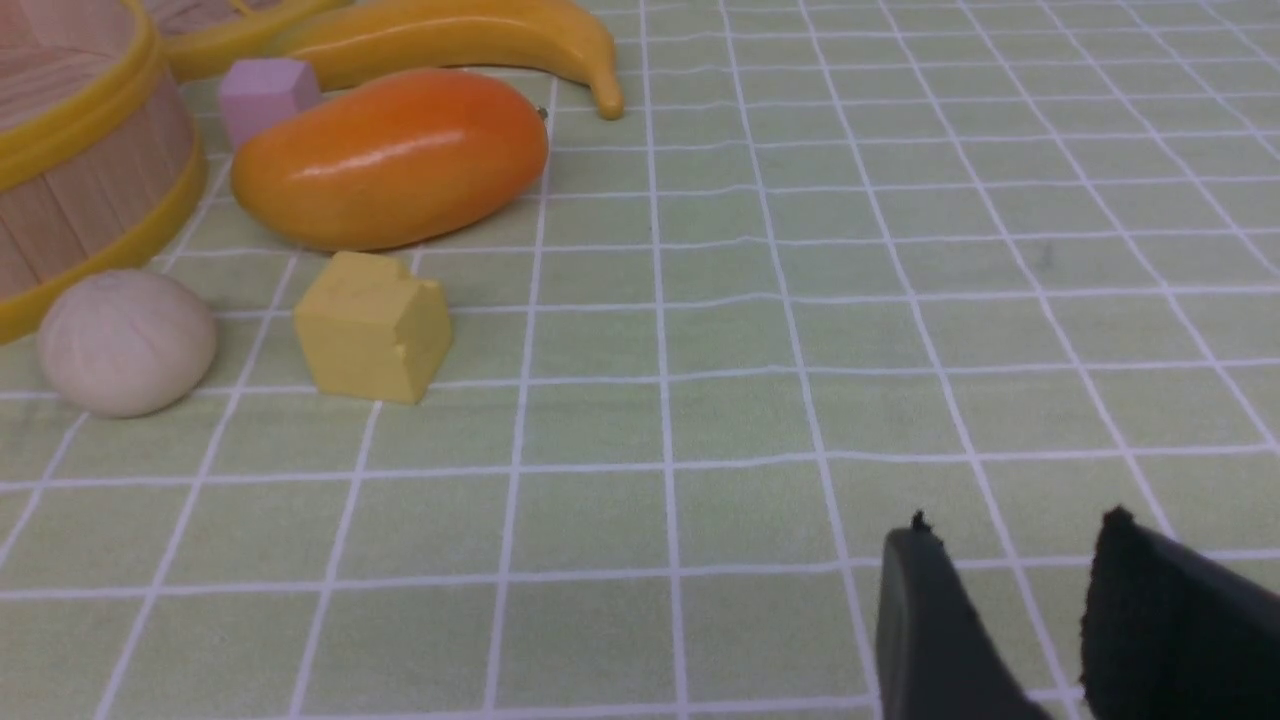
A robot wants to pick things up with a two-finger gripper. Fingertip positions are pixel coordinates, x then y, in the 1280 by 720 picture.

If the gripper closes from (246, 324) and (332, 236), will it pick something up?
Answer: No

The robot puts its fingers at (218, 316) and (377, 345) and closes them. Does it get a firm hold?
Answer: No

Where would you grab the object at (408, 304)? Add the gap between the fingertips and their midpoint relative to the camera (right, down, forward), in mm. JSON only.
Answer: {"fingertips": [[277, 365], [451, 393]], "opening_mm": 62, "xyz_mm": [-98, 1, 302]}

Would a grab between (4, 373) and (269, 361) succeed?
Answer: Yes

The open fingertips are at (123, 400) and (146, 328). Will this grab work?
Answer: No

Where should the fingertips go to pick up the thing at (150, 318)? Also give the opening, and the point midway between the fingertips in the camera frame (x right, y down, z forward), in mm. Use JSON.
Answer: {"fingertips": [[49, 446], [203, 288]], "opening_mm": 80, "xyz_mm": [-179, -6, 310]}

